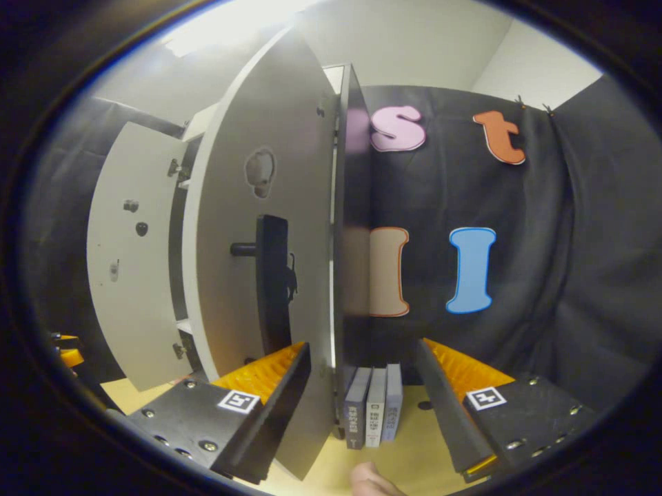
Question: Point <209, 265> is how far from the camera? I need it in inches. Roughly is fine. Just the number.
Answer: 5

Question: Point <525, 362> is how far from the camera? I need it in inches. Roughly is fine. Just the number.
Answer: 20

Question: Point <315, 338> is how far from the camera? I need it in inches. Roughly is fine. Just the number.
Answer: 12

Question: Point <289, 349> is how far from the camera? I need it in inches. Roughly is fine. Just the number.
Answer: 5

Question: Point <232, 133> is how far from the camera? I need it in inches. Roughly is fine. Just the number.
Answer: 5

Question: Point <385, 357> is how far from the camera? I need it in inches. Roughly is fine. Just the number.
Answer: 27

